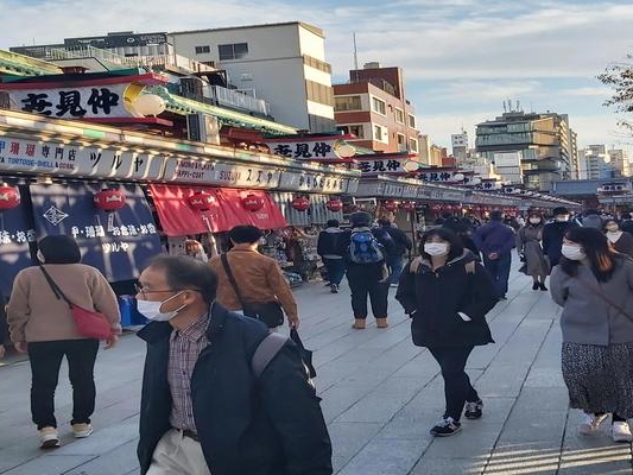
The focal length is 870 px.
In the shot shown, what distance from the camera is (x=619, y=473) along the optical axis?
5276 millimetres

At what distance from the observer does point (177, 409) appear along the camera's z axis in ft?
10.7

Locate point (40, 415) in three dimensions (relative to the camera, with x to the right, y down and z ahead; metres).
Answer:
(-2.07, 1.33, 6.59)

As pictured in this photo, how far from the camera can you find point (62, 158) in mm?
12566

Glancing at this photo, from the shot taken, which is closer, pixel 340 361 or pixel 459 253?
pixel 459 253

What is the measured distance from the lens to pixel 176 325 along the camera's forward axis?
3.22m

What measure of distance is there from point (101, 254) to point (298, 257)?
9744mm

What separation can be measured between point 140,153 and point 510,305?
6883 millimetres

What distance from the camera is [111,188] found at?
14.1 meters

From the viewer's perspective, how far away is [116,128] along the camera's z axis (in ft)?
44.9

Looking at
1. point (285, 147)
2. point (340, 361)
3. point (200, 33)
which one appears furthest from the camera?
point (200, 33)

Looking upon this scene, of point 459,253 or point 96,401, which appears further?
point 96,401

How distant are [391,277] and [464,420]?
12263mm

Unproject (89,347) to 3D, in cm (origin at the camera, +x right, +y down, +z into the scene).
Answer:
(-173, 84, 670)

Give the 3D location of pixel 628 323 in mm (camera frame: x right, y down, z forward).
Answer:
(2128, 587, 5913)

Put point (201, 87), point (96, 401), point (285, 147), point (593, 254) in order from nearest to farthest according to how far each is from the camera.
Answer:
1. point (593, 254)
2. point (96, 401)
3. point (285, 147)
4. point (201, 87)

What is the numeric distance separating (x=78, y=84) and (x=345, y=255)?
4452 millimetres

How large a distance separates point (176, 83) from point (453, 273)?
2059 cm

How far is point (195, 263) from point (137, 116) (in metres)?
9.35

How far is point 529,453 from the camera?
19.2 ft

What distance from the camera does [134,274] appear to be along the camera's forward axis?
556 inches

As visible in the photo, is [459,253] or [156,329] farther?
[459,253]

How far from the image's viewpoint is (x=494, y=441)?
6.18 meters
